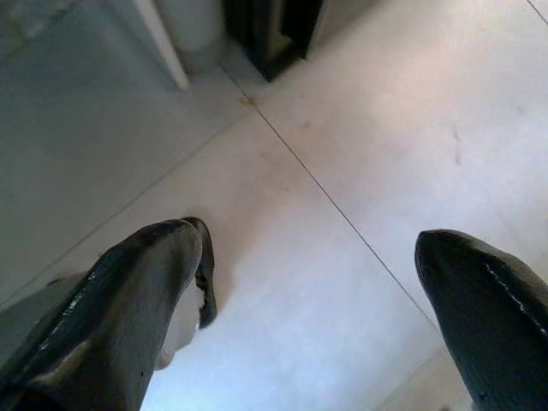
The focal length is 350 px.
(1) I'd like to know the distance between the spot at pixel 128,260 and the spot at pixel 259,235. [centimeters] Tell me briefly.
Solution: Best guess: 58.8 cm.
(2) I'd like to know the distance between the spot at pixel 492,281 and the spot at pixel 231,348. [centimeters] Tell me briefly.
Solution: Best guess: 64.8 cm.
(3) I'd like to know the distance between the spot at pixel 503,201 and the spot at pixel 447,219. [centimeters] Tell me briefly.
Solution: Best guess: 12.7 cm.
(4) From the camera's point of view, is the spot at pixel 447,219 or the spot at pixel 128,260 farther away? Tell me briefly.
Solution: The spot at pixel 447,219 lies farther out.
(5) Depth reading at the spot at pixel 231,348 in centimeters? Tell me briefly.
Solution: It's roughly 65.2 cm from the lens.
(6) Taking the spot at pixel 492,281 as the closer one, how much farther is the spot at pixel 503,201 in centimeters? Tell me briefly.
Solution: The spot at pixel 503,201 is farther by 63.4 cm.
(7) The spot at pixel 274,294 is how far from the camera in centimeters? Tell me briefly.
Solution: Depth: 65.7 cm.
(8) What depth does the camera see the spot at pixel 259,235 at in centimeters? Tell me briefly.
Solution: Close to 65.6 cm.
